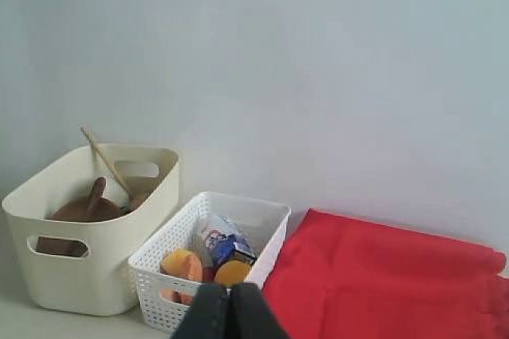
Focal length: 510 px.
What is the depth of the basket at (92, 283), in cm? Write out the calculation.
Real span: about 16.8 cm
Edge pixels: (9, 220), (150, 234)
Span in the image = sqrt((150 - 9)^2 + (234 - 220)^2) = 142 px
Distance = focal length * real span / span in the image = 510 * 16.8 / 142 = 60.3 cm
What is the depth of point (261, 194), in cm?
77.9
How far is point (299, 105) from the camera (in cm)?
69.5
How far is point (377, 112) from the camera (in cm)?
66.5
